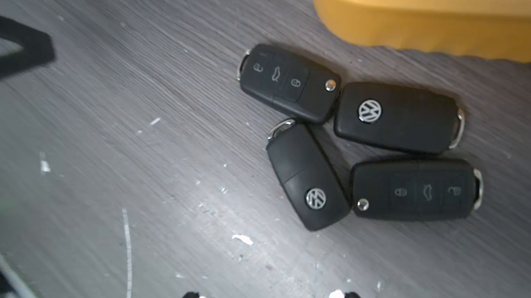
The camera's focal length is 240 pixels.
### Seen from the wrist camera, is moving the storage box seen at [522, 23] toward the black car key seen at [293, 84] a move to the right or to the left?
left

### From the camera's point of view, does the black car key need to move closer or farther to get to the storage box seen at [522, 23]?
closer

